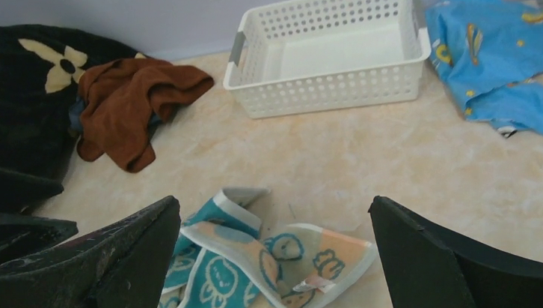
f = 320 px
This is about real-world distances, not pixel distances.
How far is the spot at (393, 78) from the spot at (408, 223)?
Approximately 37.2 cm

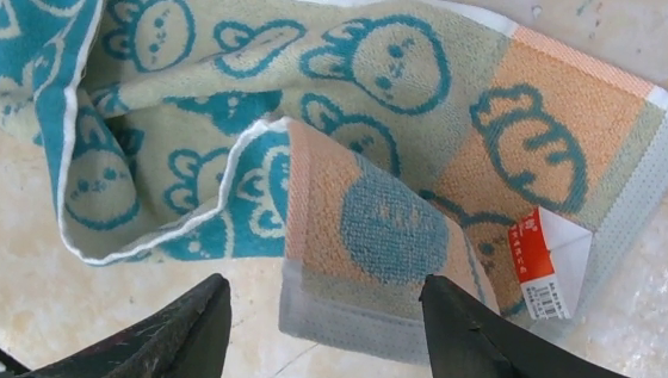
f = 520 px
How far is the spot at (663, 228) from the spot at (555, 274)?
Approximately 4.8 cm

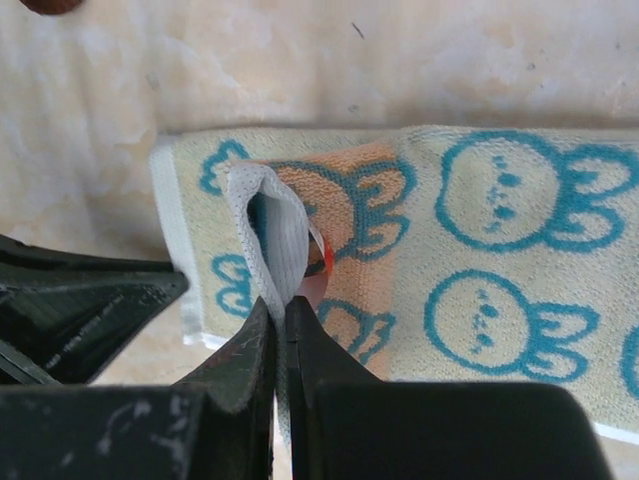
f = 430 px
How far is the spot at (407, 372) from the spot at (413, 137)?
Approximately 10.9 cm

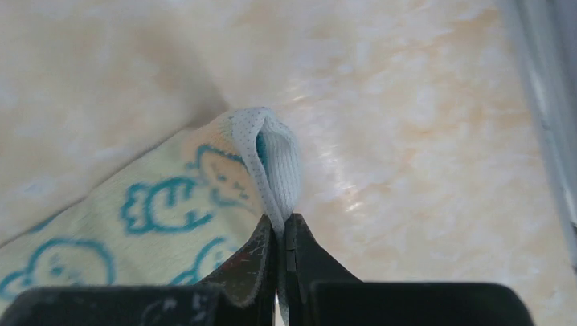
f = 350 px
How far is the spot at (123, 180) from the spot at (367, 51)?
Approximately 16.9 cm

